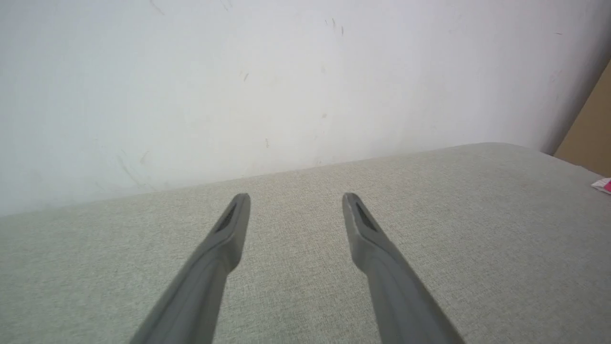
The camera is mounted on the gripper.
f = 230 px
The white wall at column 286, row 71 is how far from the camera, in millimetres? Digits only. 421
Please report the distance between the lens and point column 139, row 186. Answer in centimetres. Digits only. 45.5
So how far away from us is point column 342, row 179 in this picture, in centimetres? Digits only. 33.3
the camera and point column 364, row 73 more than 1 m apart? No.
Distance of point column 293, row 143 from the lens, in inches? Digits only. 19.8
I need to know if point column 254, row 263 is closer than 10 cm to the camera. No.
